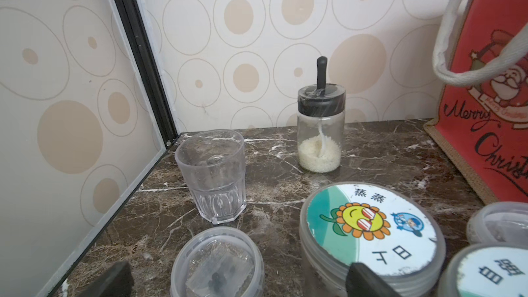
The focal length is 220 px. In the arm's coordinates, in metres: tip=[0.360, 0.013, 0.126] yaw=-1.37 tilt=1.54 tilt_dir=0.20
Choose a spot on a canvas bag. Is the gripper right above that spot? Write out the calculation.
Canvas bag: at (493, 127)
Going straight down, the gripper lands: below the picture
Gap right in the picture ~ 0.291 m
Gap up in the picture ~ 0.176 m
Picture right, in the arm's axes = (cos(yaw), sin(yaw)) = (cos(-1.37), sin(-1.37)) = (0.199, -0.980)
Picture up, in the arm's axes = (-sin(yaw), cos(yaw)) = (0.980, 0.199)
Move = gap right * picture right + gap up * picture up = 0.291 * (0.199, -0.980) + 0.176 * (0.980, 0.199) = (0.230, -0.250) m
Goal = tip + move = (0.360, 0.013) + (0.230, -0.250) = (0.590, -0.237) m
Length of the move = sqrt(0.230**2 + (-0.250)**2) = 0.340 m
Lined up (within 0.02 m)? 0.340 >= 0.02, so no
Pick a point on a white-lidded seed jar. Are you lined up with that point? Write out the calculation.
White-lidded seed jar: at (361, 223)
Going straight down, the gripper lands: below the picture
Gap right in the picture ~ 0.077 m
Gap up in the picture ~ 0.047 m
Picture right, in the arm's axes = (cos(yaw), sin(yaw)) = (cos(-1.37), sin(-1.37)) = (0.199, -0.980)
Picture up, in the arm's axes = (-sin(yaw), cos(yaw)) = (0.980, 0.199)
Move = gap right * picture right + gap up * picture up = 0.077 * (0.199, -0.980) + 0.047 * (0.980, 0.199) = (0.061, -0.066) m
Goal = tip + move = (0.360, 0.013) + (0.061, -0.066) = (0.421, -0.053) m
Length of the move = sqrt(0.061**2 + (-0.066)**2) = 0.090 m
Lined up (within 0.02 m)? 0.090 >= 0.02, so no
